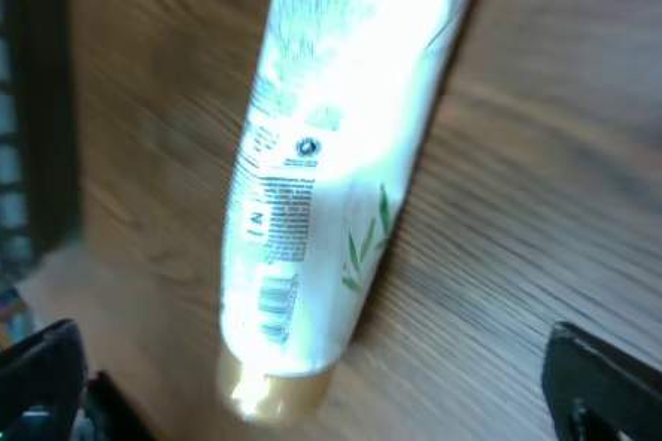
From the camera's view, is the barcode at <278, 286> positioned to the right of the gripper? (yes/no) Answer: No
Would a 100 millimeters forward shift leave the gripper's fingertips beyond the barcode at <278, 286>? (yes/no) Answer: Yes
